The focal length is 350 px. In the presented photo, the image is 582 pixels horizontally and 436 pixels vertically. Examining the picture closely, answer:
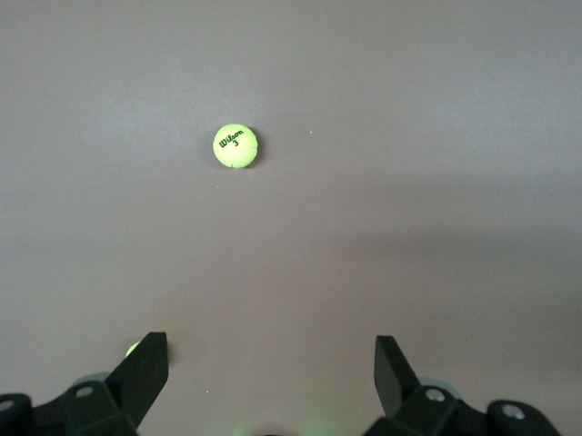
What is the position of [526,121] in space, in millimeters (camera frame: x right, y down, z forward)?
(382, -166, 574)

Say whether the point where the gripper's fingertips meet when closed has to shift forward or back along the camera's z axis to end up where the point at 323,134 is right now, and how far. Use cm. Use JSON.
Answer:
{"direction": "forward", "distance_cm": 42.1}

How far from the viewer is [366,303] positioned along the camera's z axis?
2.109 feet

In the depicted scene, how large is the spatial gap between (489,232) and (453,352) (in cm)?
23.5

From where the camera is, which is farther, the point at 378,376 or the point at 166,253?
the point at 166,253

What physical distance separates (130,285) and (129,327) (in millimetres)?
85

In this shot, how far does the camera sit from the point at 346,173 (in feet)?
1.958

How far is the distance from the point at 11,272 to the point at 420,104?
31.10 inches

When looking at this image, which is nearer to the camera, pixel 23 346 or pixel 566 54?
pixel 566 54

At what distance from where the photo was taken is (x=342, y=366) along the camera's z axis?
67.0 centimetres

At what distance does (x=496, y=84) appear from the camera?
563 millimetres

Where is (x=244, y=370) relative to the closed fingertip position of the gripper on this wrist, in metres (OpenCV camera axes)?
(-0.086, 0.224, 0.513)

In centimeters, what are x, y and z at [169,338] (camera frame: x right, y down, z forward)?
(-23.7, 22.2, 66.9)

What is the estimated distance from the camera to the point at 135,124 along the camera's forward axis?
591 mm

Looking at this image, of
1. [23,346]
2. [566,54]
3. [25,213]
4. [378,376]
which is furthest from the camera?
[23,346]

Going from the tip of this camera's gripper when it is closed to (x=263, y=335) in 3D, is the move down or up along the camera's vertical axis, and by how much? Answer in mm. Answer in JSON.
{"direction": "down", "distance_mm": 152}

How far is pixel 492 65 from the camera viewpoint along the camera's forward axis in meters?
0.558

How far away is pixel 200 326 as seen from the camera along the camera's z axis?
66.2cm

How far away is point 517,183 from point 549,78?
17.2 centimetres

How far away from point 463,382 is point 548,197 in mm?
375

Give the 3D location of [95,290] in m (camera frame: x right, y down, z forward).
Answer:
(-0.371, 0.128, 0.654)

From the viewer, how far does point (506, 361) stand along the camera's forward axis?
65.9 cm

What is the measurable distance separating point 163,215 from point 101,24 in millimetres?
322

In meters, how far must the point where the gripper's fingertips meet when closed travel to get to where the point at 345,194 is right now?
0.464

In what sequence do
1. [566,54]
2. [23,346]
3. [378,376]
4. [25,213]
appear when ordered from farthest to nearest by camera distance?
1. [23,346]
2. [25,213]
3. [566,54]
4. [378,376]

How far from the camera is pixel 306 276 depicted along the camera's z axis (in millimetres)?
636

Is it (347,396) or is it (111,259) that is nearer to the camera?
(111,259)
